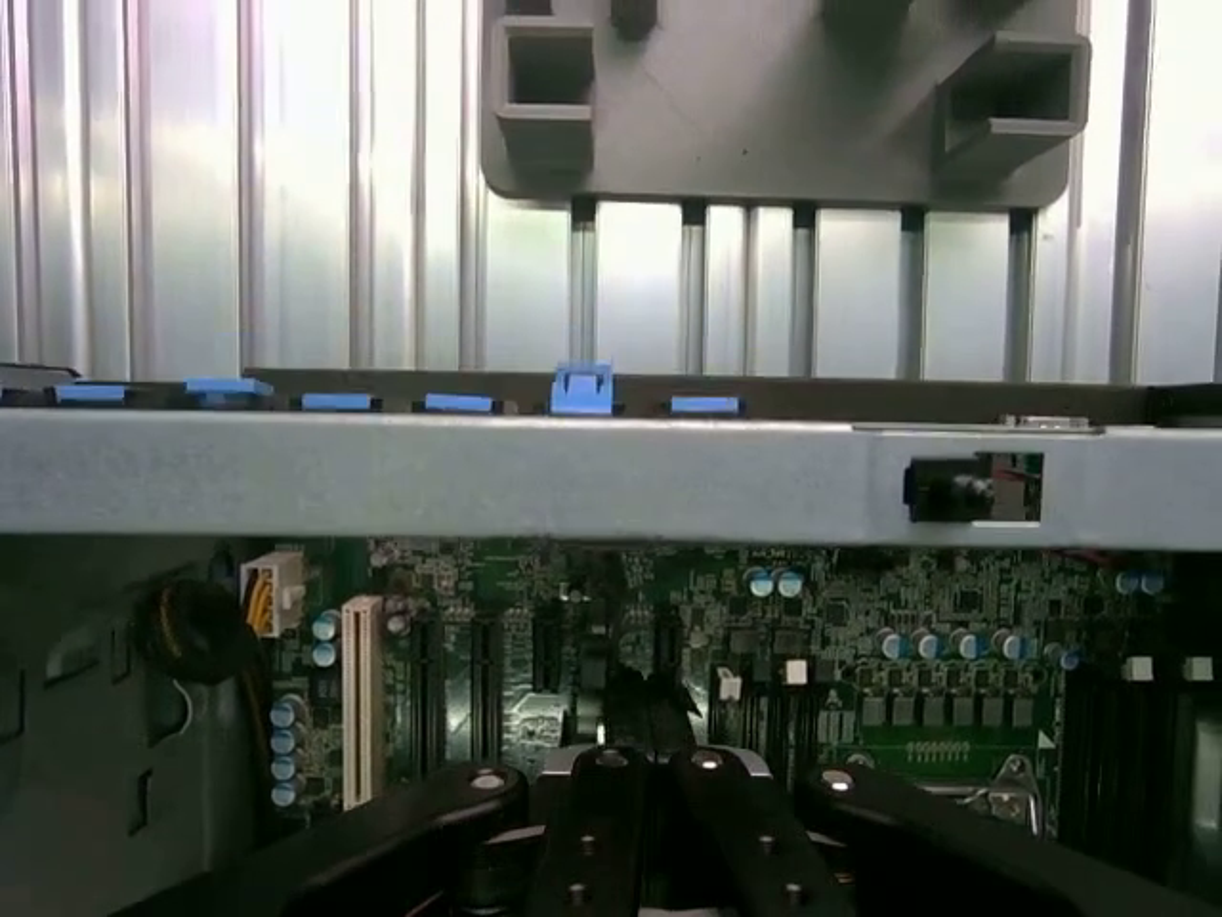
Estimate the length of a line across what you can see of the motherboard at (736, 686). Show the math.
Physical size ~ 27.3 cm
Endpoints: (273, 679), (1061, 691)
Apparent size = sqrt((1061 - 273)**2 + (691 - 679)**2) = 788 px
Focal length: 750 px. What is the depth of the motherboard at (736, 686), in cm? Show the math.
Distance = focal length * physical size / apparent size = 750 * 27.3 / 788 = 26.0 cm
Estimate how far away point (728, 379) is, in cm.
25.6
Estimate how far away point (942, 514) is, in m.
0.105
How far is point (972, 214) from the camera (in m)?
0.271
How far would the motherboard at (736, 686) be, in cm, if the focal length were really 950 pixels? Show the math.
Distance = focal length * physical size / apparent size = 950 * 27.3 / 788 = 32.9 cm
